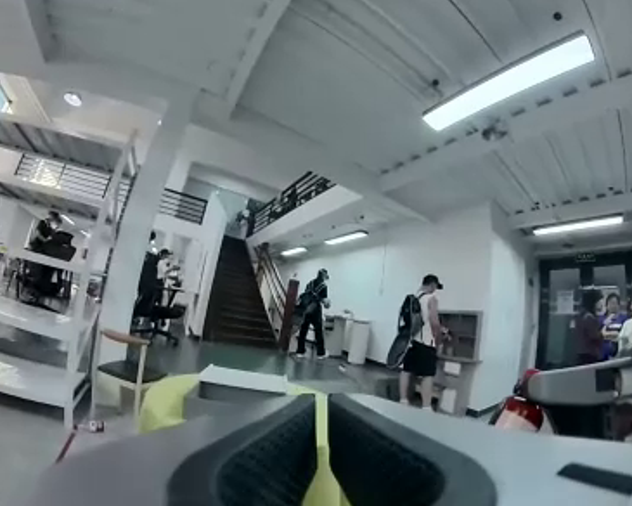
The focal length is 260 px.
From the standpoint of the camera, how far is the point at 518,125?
1.760 metres

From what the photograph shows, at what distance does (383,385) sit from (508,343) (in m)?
1.877

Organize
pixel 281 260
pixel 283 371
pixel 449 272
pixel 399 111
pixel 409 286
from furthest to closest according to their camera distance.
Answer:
1. pixel 281 260
2. pixel 409 286
3. pixel 449 272
4. pixel 283 371
5. pixel 399 111

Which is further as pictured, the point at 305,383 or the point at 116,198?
the point at 305,383

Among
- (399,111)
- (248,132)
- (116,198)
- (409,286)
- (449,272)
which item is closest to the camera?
(116,198)

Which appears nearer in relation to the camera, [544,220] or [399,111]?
[399,111]

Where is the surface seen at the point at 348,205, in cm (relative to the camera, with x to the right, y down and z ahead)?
(46.8, -68.4, 369.1)

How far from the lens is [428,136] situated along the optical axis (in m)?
2.357

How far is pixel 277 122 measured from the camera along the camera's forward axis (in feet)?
8.396

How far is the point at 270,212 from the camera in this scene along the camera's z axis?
598.1cm

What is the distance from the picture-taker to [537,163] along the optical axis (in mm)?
2241

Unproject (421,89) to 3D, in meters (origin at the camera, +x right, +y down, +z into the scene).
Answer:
(0.839, -1.324, 1.840)

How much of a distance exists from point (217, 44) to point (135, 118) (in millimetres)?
4144

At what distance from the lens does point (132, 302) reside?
1.794m

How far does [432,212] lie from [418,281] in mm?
1074

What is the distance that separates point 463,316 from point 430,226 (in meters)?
1.468

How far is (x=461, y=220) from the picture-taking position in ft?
11.016

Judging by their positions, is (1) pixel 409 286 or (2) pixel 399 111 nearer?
(2) pixel 399 111

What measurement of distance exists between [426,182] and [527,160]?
47.56 inches

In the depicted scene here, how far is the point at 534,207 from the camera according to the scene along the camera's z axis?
3.007 metres

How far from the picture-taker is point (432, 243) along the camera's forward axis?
3.671 metres

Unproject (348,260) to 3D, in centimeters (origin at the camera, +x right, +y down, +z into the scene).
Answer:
(64.6, 15.1, 508.9)

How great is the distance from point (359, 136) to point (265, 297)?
348.0 centimetres
